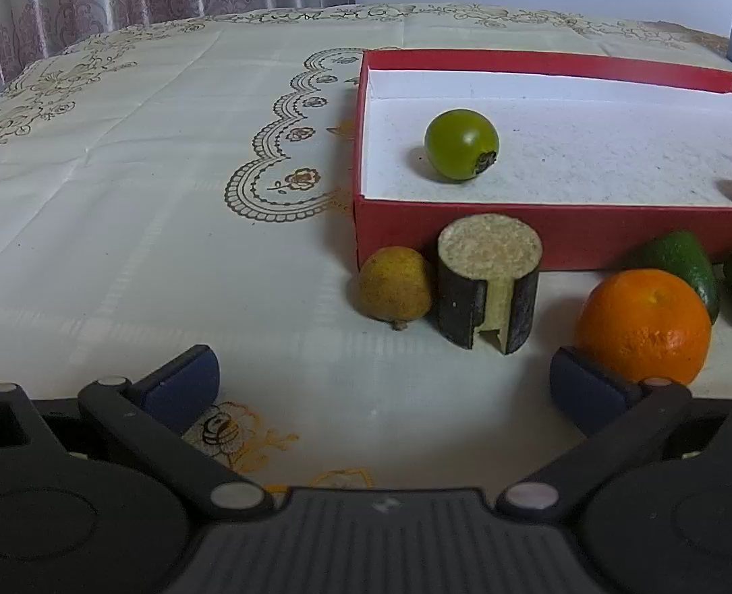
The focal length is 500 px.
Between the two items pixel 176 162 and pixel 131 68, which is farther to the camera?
pixel 131 68

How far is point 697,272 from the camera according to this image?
0.507 feet

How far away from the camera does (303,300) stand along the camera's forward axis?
0.190 meters

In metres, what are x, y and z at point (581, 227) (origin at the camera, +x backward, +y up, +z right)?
(-0.174, 0.024, 0.080)

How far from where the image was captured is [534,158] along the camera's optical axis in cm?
25.7

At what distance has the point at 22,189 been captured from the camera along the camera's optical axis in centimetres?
26.4

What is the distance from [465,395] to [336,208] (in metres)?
0.117

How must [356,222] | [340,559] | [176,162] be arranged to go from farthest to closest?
[176,162] → [356,222] → [340,559]

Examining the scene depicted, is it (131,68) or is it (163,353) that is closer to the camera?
(163,353)

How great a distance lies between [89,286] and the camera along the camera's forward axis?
0.645 ft

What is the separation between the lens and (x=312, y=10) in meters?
0.576

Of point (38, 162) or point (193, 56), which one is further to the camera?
point (193, 56)

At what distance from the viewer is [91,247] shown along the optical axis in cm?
21.7

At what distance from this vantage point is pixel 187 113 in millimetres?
330

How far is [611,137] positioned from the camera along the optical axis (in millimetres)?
278

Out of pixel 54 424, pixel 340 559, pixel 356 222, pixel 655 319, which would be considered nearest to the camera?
pixel 340 559

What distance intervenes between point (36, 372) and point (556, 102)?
34.2 cm

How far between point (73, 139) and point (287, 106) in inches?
6.43

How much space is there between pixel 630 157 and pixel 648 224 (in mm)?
115

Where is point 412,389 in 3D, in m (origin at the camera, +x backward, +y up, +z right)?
(-0.158, -0.029, 0.014)

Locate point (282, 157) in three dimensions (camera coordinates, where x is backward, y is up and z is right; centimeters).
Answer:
(-27.4, 7.8, -4.8)

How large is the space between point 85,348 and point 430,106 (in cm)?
25.0

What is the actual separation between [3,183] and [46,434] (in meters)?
0.296
